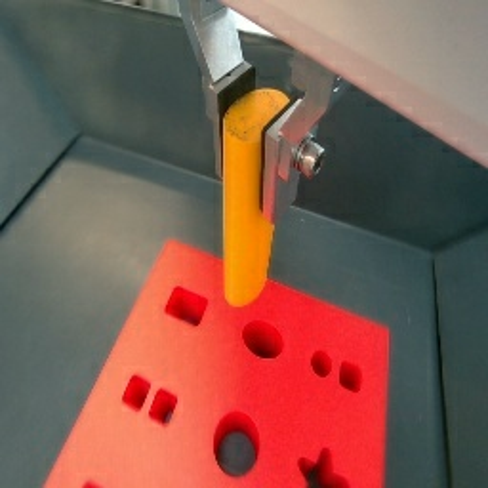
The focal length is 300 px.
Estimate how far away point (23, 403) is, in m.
0.282
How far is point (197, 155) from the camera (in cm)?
42.3
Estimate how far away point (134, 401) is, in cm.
25.4
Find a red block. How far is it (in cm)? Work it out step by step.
Position in the image: (305, 378)
Opposite edges: (105, 365), (387, 365)
Span in the image = 387 - 105 = 282 px
Real span ≈ 24.3 cm
Depth = focal length · real span / span in the image = 300 · 24.3 / 282 = 25.9 cm
